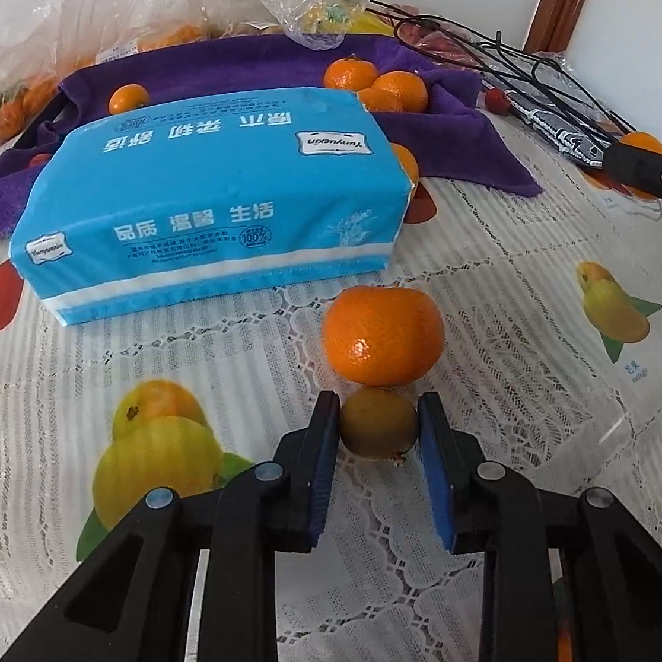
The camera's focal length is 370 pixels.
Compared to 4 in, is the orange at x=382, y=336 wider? No.
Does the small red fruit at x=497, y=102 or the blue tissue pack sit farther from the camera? The small red fruit.
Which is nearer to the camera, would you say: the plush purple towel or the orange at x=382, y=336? The orange.
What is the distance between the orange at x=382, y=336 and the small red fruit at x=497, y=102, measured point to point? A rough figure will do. About 13 in.
